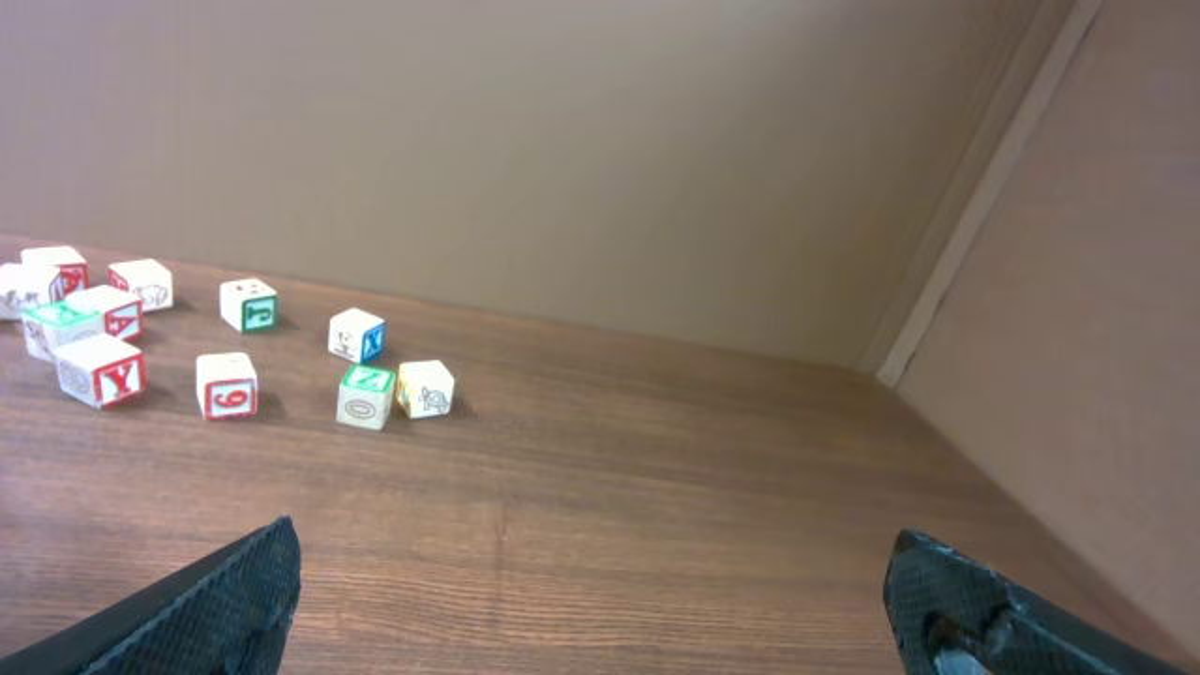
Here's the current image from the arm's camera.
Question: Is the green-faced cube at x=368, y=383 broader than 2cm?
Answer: yes

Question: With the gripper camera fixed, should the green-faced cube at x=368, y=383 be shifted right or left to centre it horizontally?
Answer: right

